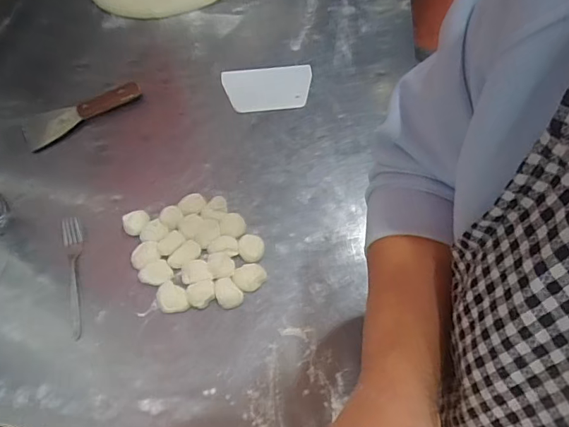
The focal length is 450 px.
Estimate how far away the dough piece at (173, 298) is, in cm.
54.3
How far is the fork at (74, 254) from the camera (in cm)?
55.9
